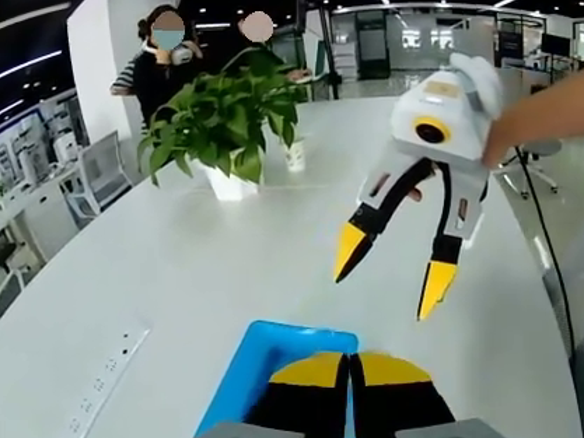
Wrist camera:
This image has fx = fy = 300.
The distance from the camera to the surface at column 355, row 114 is 127.9 centimeters.
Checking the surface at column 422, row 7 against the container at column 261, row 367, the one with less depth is the container at column 261, row 367.
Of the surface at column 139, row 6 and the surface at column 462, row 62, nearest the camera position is the surface at column 462, row 62.
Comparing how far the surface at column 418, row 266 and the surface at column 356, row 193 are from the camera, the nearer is the surface at column 418, row 266.
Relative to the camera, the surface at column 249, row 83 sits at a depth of 59.1 centimeters.
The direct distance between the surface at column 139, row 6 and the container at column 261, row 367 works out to 365.4 centimeters.
